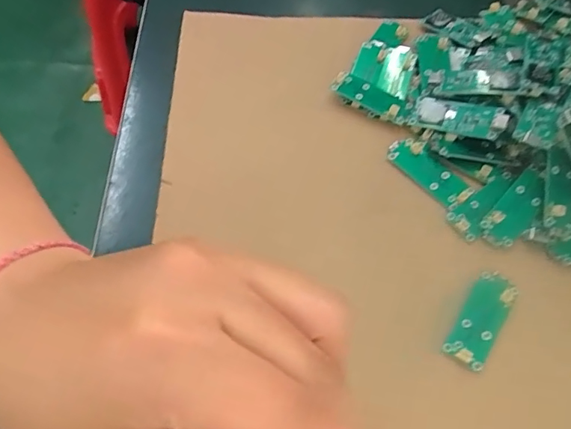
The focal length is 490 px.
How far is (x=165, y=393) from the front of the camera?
0.11m

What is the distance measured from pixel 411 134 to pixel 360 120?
31mm

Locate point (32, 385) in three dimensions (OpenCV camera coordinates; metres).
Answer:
(-0.061, 0.041, 0.119)

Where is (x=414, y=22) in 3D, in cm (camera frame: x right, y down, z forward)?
(8.8, -13.2, 33.3)

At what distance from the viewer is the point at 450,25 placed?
31.6cm

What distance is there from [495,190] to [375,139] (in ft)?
0.23

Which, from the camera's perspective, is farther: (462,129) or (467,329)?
(462,129)

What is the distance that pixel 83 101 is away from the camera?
45.68 inches

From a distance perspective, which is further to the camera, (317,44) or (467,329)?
(317,44)

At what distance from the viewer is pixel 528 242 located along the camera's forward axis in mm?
254

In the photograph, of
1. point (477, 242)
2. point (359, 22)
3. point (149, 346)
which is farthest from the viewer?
point (359, 22)

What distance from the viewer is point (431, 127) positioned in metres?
0.28

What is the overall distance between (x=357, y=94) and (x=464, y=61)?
66 millimetres

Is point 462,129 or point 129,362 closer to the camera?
point 129,362

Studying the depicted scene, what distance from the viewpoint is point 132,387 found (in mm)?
107

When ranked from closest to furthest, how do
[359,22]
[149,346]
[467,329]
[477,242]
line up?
[149,346]
[467,329]
[477,242]
[359,22]

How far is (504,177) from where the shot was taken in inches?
10.69

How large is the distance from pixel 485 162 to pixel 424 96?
51mm

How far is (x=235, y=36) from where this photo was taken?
0.34 meters

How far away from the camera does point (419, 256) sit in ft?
0.91

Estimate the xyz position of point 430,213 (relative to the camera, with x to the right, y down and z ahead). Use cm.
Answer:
(7.9, 0.0, 27.0)

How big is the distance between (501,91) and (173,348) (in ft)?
0.77

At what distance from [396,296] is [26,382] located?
0.21 metres
